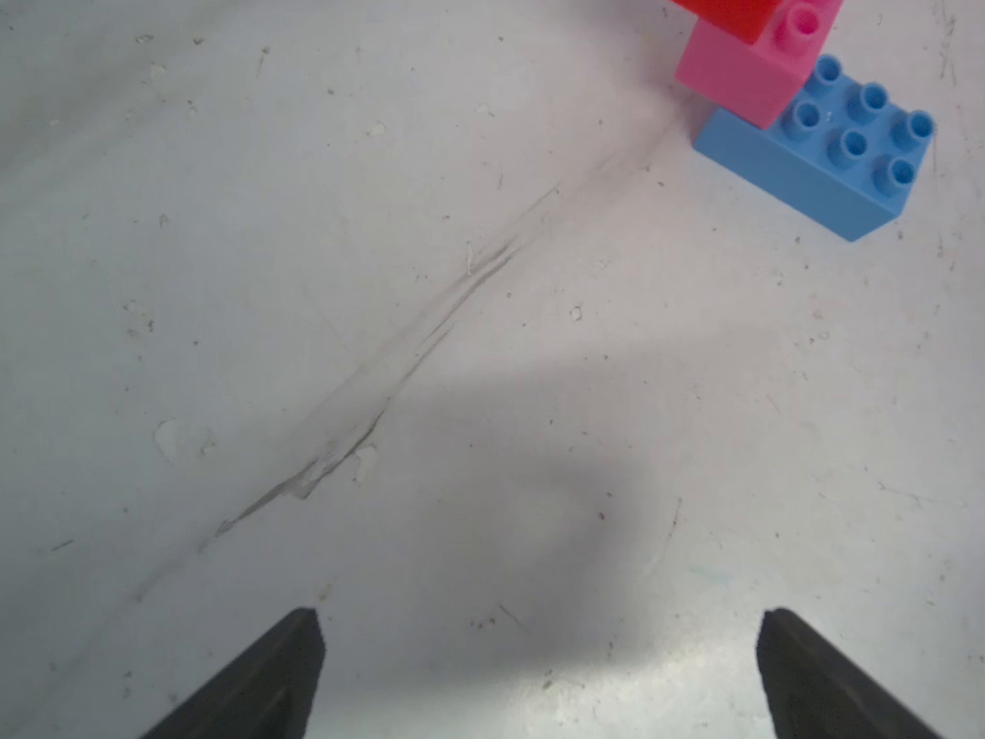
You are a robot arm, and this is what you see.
In my own camera frame, to point at the blue brick at (815, 164) I have to go up.
To be in line with the blue brick at (815, 164), the fingertips should slide 81 millimeters right.
To center the pink brick at (739, 81) on the tool axis, the gripper moves 53 millimeters right and 102 millimeters up.
Ignoring sideways offset, the pink brick at (739, 81) is ahead of the fingertips along the approach axis by 82 millimeters.
From where the picture was taken, the blue brick at (815, 164) is about 133 millimeters away.
